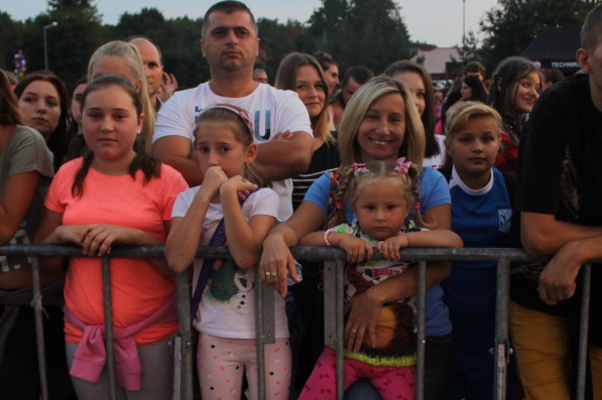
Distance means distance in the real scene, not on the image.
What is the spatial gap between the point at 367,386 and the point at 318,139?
6.17 feet

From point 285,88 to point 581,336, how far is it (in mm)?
3135

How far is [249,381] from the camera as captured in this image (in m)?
2.92

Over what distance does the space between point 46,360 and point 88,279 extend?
516 mm

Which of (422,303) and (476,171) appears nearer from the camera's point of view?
(422,303)

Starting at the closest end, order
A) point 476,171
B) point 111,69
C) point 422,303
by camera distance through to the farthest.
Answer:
point 422,303
point 476,171
point 111,69

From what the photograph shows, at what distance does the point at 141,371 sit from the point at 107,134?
0.97 meters

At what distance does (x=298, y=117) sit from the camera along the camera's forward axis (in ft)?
11.8

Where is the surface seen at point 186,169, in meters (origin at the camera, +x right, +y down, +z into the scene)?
(-0.54, -0.14, 3.40)

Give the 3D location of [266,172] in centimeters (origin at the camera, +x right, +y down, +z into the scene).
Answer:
(-16, -12, 335)

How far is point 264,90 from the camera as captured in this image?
371 cm

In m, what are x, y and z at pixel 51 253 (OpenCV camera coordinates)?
(-0.98, 0.21, 2.86)

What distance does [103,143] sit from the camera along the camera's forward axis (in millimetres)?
2960

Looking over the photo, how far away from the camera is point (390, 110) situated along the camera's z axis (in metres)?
3.05

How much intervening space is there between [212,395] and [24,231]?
1.19m

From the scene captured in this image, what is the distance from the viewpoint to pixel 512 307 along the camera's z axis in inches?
114

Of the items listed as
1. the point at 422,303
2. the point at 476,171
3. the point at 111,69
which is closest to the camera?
the point at 422,303

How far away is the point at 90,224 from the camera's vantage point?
2.88 m

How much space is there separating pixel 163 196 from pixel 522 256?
1.47 meters

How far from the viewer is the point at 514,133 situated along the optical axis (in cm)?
462

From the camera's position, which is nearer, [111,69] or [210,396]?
[210,396]

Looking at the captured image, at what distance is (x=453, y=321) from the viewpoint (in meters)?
3.13

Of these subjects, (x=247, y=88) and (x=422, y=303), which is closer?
(x=422, y=303)
